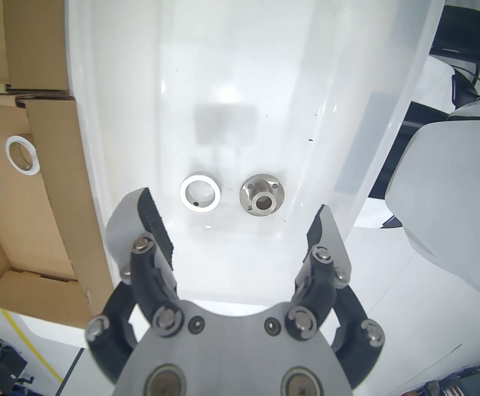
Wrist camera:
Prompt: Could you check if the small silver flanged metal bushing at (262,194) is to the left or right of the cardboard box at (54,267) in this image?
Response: right

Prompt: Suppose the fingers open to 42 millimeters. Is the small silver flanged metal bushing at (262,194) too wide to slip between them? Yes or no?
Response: Yes

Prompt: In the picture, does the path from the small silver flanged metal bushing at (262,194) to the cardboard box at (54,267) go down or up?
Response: down

